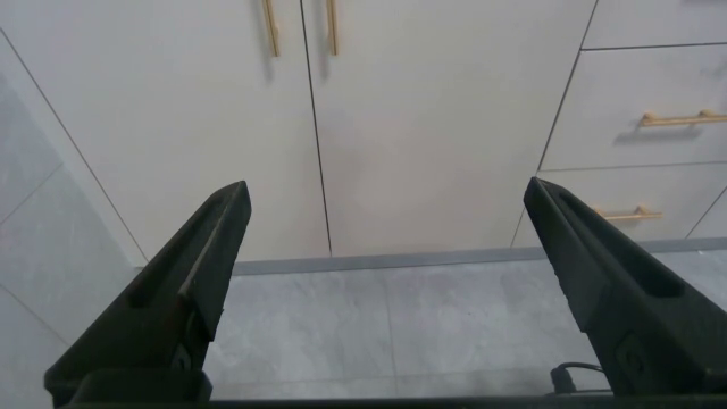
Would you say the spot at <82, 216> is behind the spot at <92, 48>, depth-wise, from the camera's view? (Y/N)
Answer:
Y.
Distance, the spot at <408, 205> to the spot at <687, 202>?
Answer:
0.646 m.
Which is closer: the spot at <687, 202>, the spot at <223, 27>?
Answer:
The spot at <223, 27>.
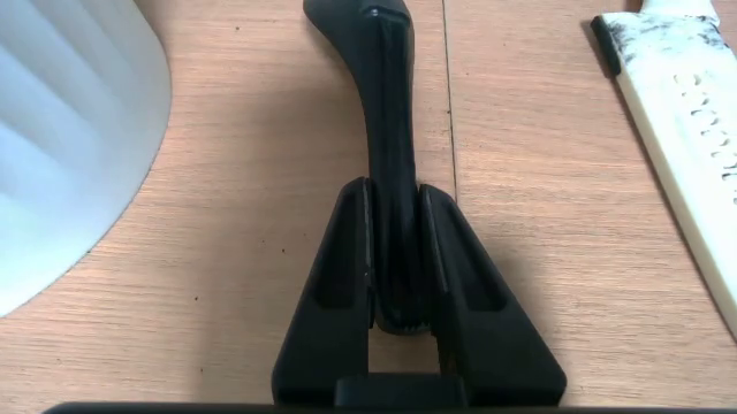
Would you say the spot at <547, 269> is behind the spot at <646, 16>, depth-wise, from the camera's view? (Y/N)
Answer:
N.
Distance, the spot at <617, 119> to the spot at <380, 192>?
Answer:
0.129 m.
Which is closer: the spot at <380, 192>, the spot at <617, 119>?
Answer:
The spot at <380, 192>.
